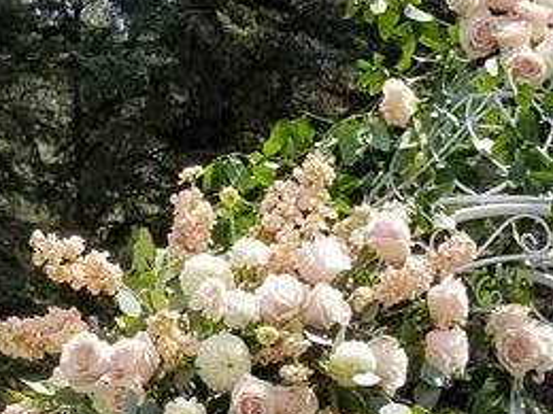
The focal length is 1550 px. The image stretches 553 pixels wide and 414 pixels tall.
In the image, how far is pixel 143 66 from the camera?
14577 mm

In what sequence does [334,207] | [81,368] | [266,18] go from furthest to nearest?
1. [266,18]
2. [334,207]
3. [81,368]

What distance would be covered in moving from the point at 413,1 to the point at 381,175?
0.41 metres

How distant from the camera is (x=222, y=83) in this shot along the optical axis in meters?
14.7

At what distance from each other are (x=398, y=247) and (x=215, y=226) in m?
0.39

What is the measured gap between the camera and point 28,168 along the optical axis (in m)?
15.9

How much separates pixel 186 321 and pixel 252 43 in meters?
12.5

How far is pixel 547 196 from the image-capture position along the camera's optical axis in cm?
228

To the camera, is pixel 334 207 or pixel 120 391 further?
pixel 334 207

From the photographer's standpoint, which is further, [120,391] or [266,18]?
[266,18]

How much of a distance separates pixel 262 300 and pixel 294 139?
0.60m

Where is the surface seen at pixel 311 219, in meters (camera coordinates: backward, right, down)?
(-2.07, 0.05, 0.02)

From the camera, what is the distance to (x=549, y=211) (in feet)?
7.35

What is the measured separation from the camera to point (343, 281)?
6.69ft

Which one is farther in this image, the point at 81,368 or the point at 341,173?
the point at 341,173

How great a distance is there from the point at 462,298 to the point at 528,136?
1.23 feet

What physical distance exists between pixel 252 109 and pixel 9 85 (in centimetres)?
242

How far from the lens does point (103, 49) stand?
50.1 ft

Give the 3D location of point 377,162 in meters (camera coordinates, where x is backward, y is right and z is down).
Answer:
(-2.42, 0.16, -0.07)

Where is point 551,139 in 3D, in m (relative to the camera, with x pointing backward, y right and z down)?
(-2.33, 0.42, -0.10)

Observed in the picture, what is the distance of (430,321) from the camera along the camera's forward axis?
2057 mm

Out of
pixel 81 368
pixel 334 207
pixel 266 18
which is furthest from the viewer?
pixel 266 18

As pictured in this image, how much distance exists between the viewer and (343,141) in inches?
93.3
